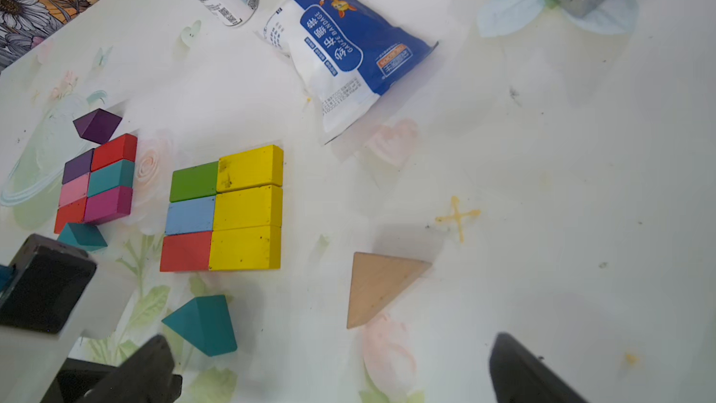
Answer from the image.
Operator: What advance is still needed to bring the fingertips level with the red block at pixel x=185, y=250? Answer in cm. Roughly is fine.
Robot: About 16 cm.
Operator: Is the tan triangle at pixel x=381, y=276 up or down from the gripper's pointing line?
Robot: Down.
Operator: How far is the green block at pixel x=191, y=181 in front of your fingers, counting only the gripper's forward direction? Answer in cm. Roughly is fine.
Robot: About 20 cm.
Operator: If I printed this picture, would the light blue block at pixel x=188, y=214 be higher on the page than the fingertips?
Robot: Yes.
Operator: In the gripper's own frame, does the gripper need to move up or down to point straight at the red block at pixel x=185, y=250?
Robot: Down.
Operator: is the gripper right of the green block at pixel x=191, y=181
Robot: Yes.
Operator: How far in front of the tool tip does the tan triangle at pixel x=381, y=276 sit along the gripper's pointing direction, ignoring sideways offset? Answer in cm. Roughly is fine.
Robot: About 8 cm.
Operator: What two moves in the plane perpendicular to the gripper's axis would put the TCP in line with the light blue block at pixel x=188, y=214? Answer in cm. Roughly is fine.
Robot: Left: 13 cm, down: 8 cm.
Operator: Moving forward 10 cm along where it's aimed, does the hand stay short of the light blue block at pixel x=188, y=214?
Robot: Yes.
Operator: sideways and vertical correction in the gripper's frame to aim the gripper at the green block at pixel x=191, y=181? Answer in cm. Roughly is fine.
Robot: Left: 13 cm, down: 6 cm.
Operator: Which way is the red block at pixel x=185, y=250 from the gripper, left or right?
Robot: Left.
